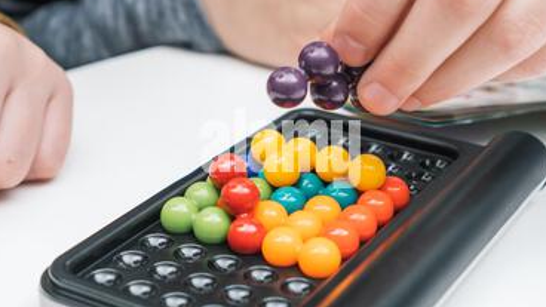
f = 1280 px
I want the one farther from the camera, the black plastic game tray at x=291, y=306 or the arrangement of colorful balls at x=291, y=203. The arrangement of colorful balls.
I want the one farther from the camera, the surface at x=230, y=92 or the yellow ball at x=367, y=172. The surface at x=230, y=92.
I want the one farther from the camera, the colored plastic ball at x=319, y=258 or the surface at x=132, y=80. The surface at x=132, y=80.
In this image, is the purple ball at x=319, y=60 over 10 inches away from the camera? Yes.
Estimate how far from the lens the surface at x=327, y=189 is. About 41 centimeters.
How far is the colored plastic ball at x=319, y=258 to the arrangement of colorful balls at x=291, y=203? About 4 centimeters.
